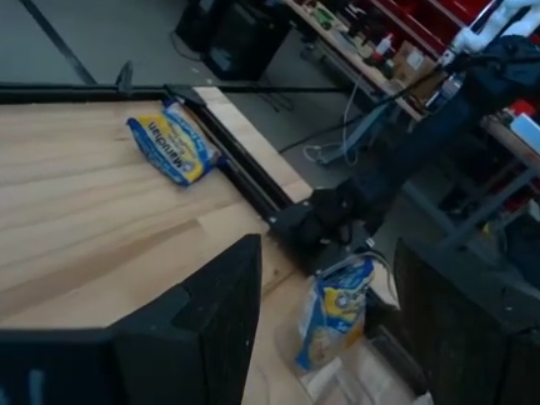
<question>Grasp planning: width of the blue-and-yellow noodle packet at 174,146?
a: 69.0 centimeters
b: 11.8 centimeters
c: 38.3 centimeters
d: 21.2 centimeters</question>
<answer>b</answer>
<question>In this picture, how far from the camera is the blue-and-yellow noodle packet at 174,146?
a: 60.1 centimeters
b: 12.7 centimeters
c: 27.6 centimeters</question>
<answer>a</answer>
